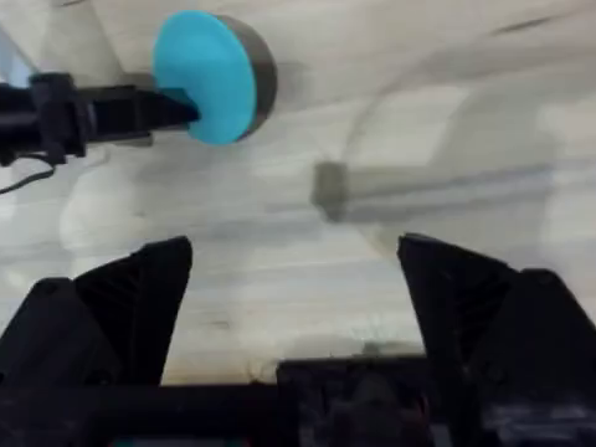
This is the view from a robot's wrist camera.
Need the closer of the point at (209, 188) and the point at (9, 360) to the camera. Format: JSON

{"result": "point at (9, 360)"}

how far away is the point at (229, 252) from the point at (209, 188)
I need it in meters. Format: JSON

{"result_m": 0.067}

how far apart the point at (9, 360) and the point at (484, 242)
I need it in meters. Format: JSON

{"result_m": 0.375}

What's the z-distance of the point at (229, 252) from the camera in meters? Format: JSON

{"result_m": 0.454}

Camera distance of the point at (484, 242) in meters? Format: JSON

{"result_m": 0.404}

